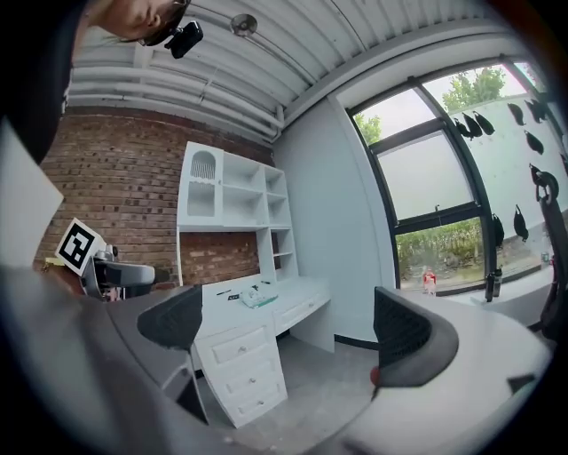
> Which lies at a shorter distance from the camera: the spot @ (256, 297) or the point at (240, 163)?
The spot @ (256, 297) is nearer.
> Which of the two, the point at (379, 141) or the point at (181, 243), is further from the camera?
The point at (379, 141) is the farther one.
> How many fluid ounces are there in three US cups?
24 fluid ounces.
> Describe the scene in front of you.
I'm in a room with a brick wall, a pale wall and exposed pipes along the ceiling. A white desk with drawers and a shelving unit stands ahead, and a large dark-framed window on the right looks out on plants. Part of a person's head shows at the top left, and my gripper is at the bottom of the view.
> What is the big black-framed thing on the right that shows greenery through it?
A window.
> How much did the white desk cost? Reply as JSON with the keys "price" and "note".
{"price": null, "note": "The photo doesn't show what the desk cost, so I can't tell."}
